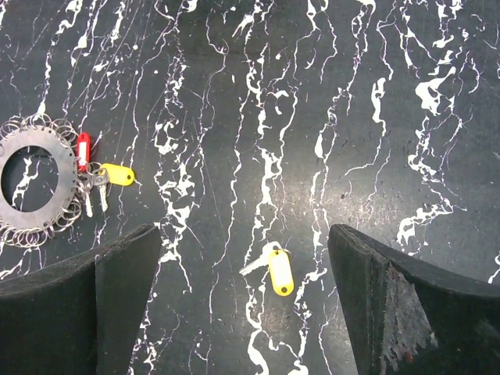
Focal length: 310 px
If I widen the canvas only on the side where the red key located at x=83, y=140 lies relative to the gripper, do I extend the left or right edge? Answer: Left.
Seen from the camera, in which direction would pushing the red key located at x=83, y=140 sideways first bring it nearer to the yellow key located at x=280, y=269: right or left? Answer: Right.
